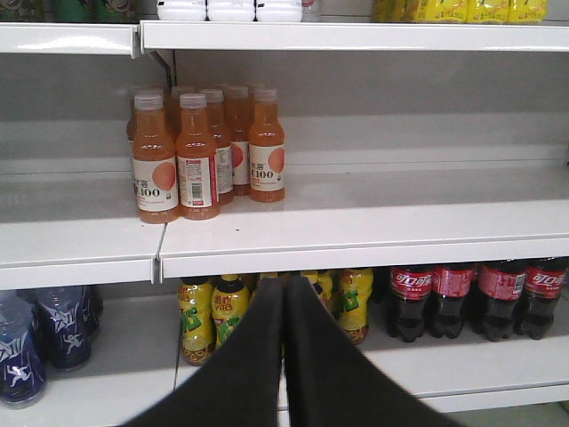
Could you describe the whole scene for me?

I'm facing white store-style shelves with groups of bottles and large empty stretches between them. Orange-red bottles stand on the middle shelf, while dark blue, yellow and dark red-labelled items sit on the shelf below. A dark, blurry shape, probably my gripper, rises from the bottom of the view, and the bottoms of more items show on the top shelf.

Measure the shelves at pixel (355, 236) to the spot at pixel (300, 305), straight line.

58.7 centimeters

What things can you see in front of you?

I can see white shelves holding orange-red bottles, yellow bottles, dark bottles with red labels and dark blue bottles or containers, with a dark gripper shape in front.

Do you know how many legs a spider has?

A spider has eight legs.

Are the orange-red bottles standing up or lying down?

The orange-red bottles are standing upright.

